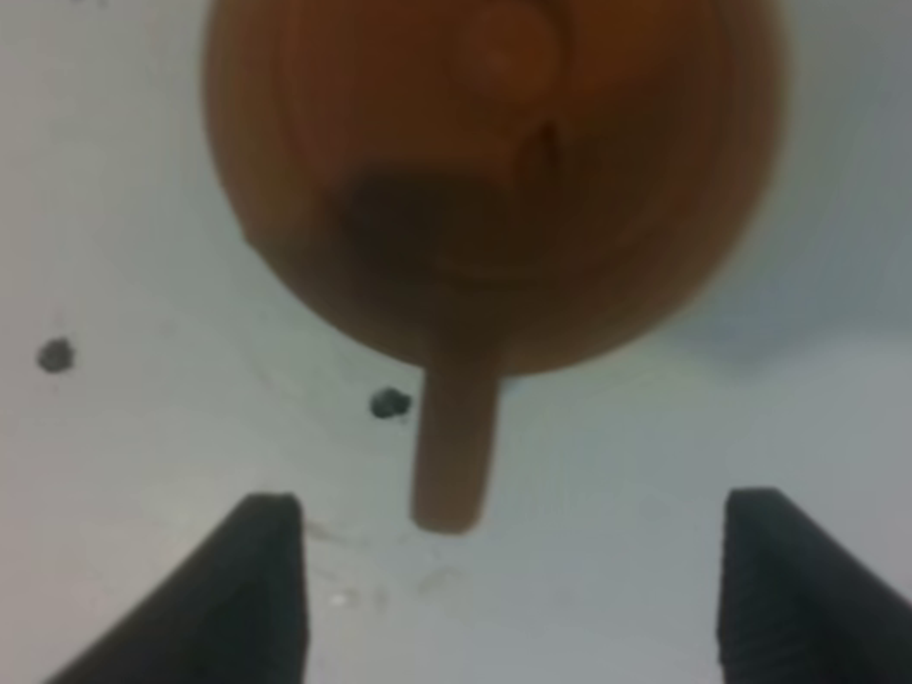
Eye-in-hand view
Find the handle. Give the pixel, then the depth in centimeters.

<451, 449>, 20.8 cm

